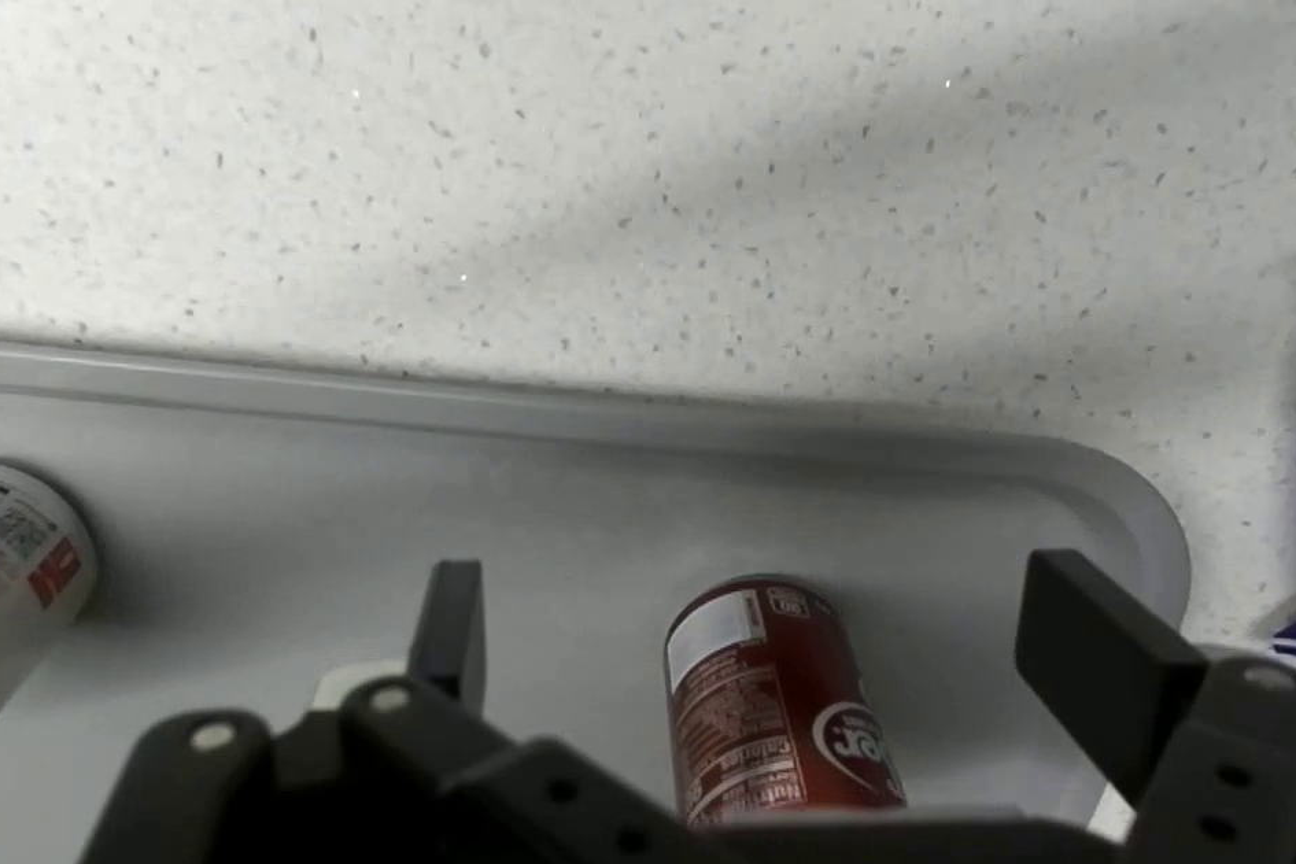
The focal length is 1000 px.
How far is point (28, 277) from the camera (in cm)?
27.2
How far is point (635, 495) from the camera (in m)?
0.294
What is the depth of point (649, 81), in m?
0.244
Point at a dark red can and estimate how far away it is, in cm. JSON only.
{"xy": [775, 712], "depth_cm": 25.0}
